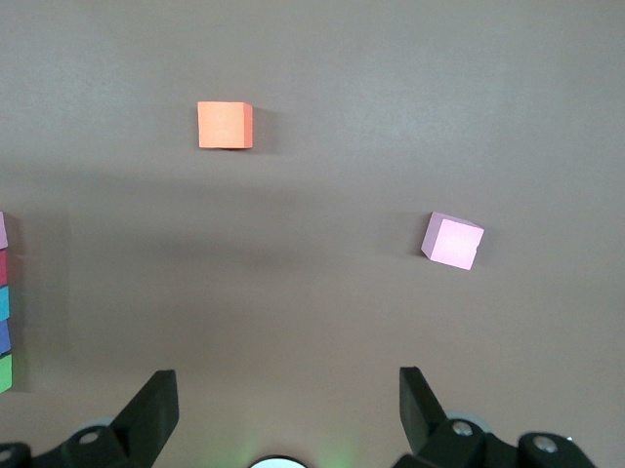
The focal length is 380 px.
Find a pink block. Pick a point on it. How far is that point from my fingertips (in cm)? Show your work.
Where the fingertips would meet: at (289, 372), depth: about 16.4 cm
Pink block: at (452, 239), depth: about 52.3 cm
Forward = object depth - fingertip depth = 52.3 - 16.4 = 35.9 cm
Right of the fingertips: about 20.2 cm
Down from the fingertips: about -5.4 cm
Distance = sqrt(forward^2 + right^2 + down^2) = sqrt(35.9^2 + 20.2^2 + (-5.4)^2) = 41.5 cm
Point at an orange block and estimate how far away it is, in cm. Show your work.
Pixel: (225, 122)
Edge pixels: (225, 102), (225, 147)
Span in pixels = 147 - 102 = 45 px
True span: about 5.8 cm
Depth = focal length * true span / span in pixels = 380 * 5.8 / 45 = 49.0 cm
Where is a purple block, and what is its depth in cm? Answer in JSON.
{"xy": [5, 341], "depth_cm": 64.9}
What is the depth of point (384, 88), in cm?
53.7
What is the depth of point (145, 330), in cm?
64.3
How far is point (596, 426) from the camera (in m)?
0.647
